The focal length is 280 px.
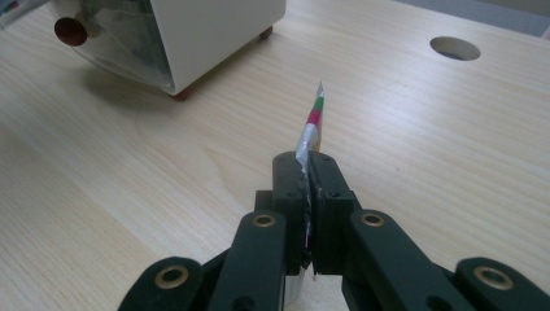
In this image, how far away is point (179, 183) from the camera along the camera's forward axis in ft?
0.574

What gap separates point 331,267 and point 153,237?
0.109 meters

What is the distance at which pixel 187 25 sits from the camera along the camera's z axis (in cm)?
18.3

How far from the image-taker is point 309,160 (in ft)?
0.354

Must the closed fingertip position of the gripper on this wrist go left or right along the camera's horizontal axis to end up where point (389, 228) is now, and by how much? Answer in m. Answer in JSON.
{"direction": "right", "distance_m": 0.019}

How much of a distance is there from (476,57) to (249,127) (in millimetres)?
250

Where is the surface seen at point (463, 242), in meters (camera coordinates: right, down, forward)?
(0.104, 0.048, 0.154)

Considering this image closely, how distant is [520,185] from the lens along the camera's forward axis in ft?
0.590

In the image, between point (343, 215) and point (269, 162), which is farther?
point (269, 162)

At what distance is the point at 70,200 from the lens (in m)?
0.165

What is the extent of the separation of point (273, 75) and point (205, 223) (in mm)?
147

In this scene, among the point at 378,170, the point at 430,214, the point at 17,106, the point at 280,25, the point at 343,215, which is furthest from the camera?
the point at 280,25

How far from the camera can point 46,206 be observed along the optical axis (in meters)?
0.163

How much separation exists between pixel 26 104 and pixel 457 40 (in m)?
0.411

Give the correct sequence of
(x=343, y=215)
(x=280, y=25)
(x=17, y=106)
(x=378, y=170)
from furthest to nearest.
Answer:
(x=280, y=25)
(x=17, y=106)
(x=378, y=170)
(x=343, y=215)

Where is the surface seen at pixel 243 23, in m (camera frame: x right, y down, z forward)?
(-0.026, -0.109, 0.233)

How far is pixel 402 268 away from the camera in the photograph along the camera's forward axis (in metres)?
0.054

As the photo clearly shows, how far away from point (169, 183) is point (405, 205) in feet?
0.473

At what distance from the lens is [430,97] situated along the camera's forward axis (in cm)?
23.6

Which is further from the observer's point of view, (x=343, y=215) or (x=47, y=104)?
(x=47, y=104)

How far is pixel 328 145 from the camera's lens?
0.198 metres

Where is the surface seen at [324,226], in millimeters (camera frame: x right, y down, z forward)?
(14, 19, 77)

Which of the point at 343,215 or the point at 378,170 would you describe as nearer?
the point at 343,215

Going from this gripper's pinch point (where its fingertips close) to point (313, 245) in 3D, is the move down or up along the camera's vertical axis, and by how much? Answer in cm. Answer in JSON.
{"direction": "down", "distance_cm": 2.0}

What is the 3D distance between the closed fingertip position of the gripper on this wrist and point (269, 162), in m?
0.076

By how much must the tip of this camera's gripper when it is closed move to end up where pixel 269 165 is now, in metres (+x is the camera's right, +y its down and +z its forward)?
(-0.012, 0.000, 0.073)
